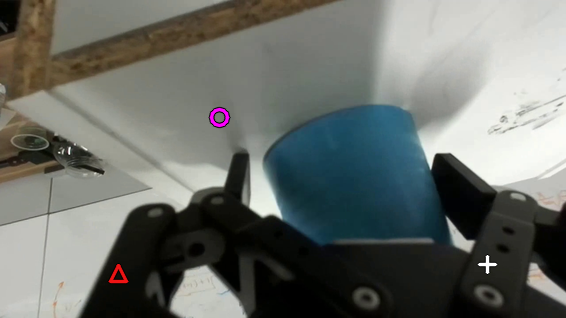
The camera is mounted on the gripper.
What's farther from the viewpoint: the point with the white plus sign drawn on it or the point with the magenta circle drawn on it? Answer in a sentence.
Of the point with the white plus sign drawn on it and the point with the magenta circle drawn on it, the more distant from the viewpoint is the point with the magenta circle drawn on it.
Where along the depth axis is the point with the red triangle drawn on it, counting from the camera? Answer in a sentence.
Judging by eye, the point with the red triangle drawn on it is 3.2 inches from the camera.
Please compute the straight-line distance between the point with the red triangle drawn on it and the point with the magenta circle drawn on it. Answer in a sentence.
distance from the point with the red triangle drawn on it to the point with the magenta circle drawn on it is roughly 2.6 inches
